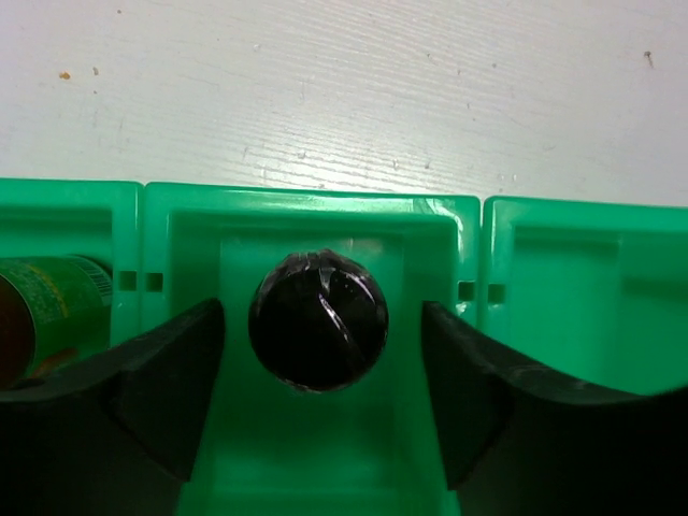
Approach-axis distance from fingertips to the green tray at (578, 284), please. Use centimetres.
about 5.7 centimetres
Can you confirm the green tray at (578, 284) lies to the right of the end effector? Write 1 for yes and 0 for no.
1
